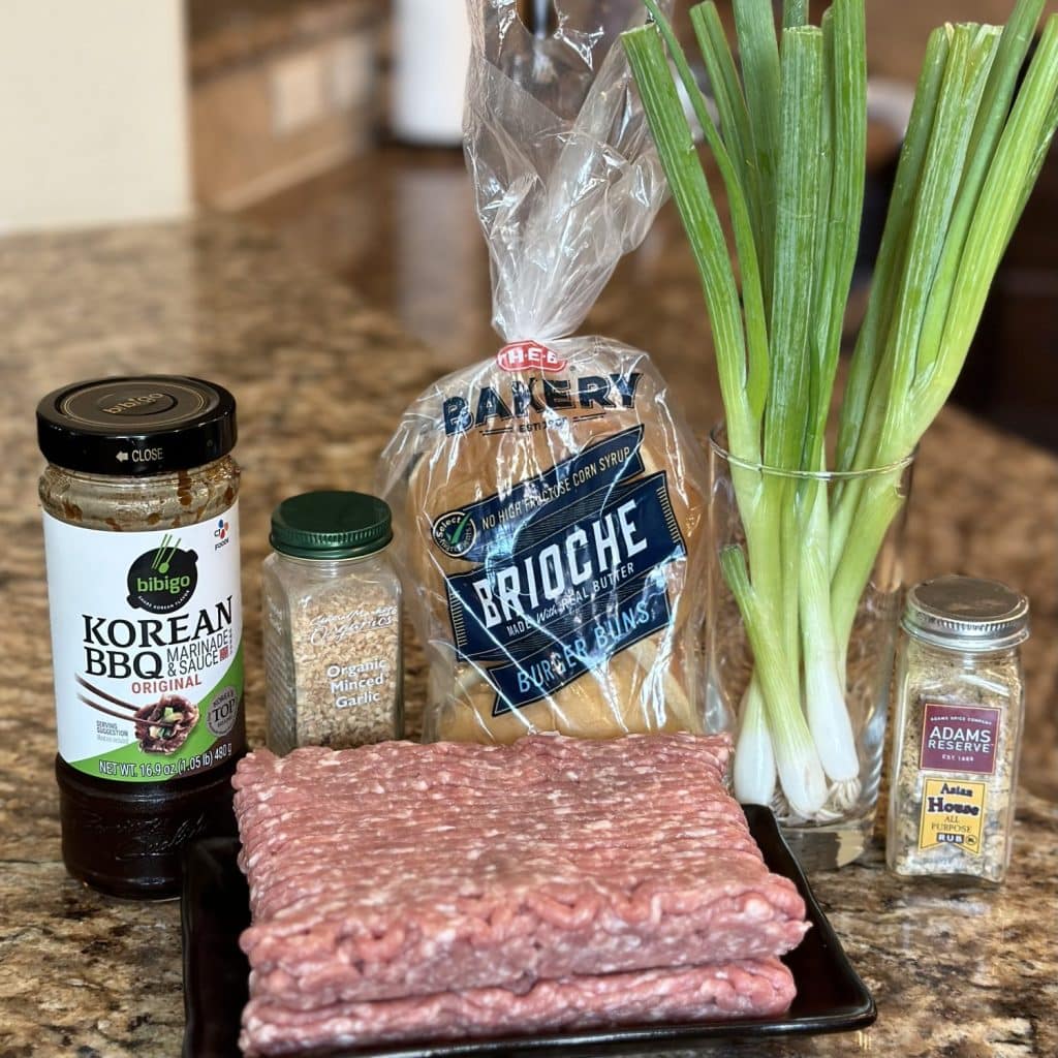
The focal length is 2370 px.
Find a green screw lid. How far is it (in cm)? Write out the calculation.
Position in the image: (332, 525)
Opposite edges: (272, 528), (390, 523)
Size in the image = √((390 - 272)² + (528 - 523)²) = 118 px
True size ≈ 4.2 cm
Distance = focal length · true size / size in the image = 2370 · 4.2 / 118 = 84.4 cm
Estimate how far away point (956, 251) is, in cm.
83.2
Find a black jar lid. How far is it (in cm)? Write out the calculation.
Position in the image: (136, 426)
Opposite edges: (37, 430), (234, 422)
Size in the image = √((234 - 37)² + (430 - 422)²) = 197 px
True size ≈ 6.7 cm
Distance = focal length · true size / size in the image = 2370 · 6.7 / 197 = 80.6 cm
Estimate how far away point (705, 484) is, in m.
0.893
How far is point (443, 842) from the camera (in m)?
0.786
